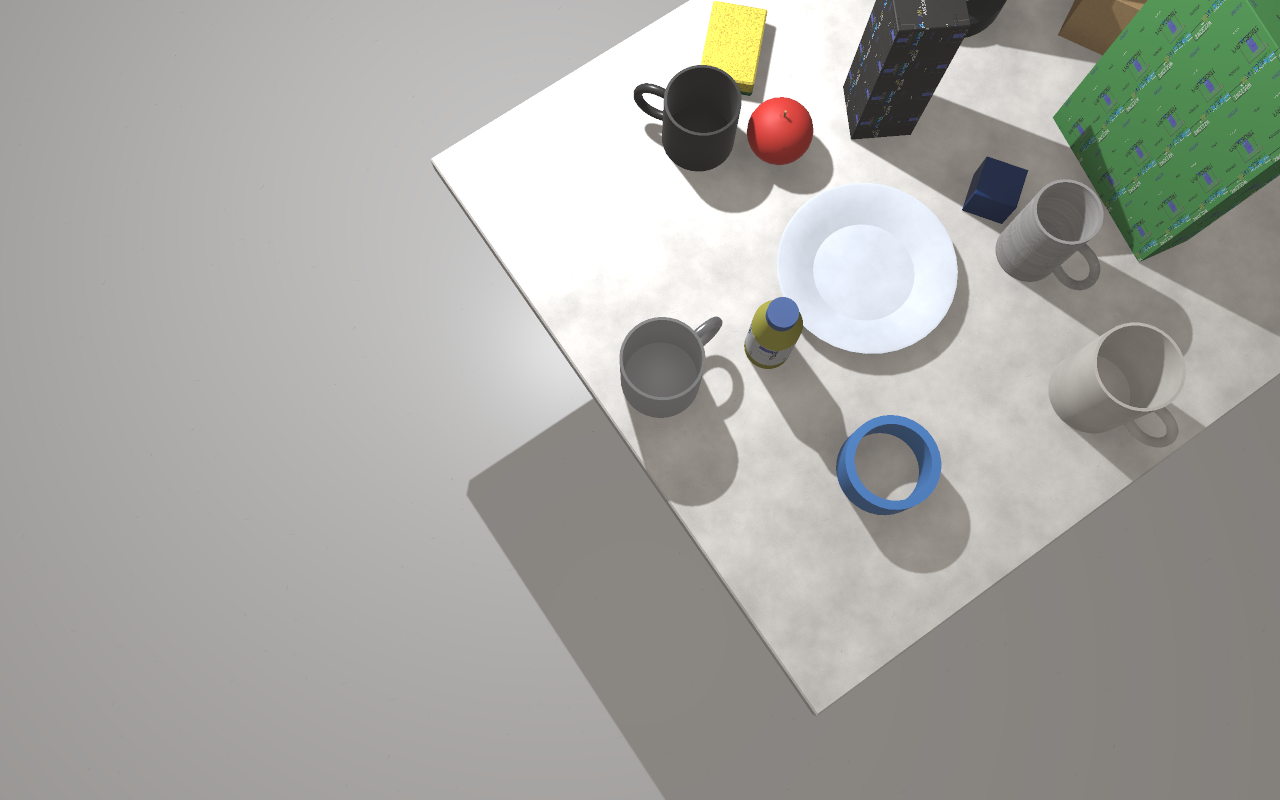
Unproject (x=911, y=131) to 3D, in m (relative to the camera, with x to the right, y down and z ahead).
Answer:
(0.298, -0.294, 1.115)

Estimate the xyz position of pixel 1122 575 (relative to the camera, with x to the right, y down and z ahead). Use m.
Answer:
(0.766, 0.279, 1.615)

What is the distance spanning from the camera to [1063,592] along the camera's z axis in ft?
5.278

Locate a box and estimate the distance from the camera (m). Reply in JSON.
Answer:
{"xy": [901, 64], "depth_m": 0.975}

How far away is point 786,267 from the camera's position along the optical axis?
3.513 ft

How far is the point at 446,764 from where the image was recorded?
5.080 feet

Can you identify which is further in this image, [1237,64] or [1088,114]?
[1088,114]

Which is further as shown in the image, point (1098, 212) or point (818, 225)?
point (818, 225)

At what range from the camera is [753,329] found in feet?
3.248

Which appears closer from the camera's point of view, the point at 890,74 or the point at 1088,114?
the point at 890,74

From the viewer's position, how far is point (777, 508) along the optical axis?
1032 millimetres

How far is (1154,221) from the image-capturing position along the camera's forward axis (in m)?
1.037

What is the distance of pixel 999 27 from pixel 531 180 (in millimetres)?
559

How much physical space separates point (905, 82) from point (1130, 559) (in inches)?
38.69

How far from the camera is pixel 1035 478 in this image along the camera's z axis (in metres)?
1.039

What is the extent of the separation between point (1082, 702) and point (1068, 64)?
96.9cm

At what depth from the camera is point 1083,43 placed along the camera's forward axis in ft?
3.750

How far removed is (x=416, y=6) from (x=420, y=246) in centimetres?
46.1
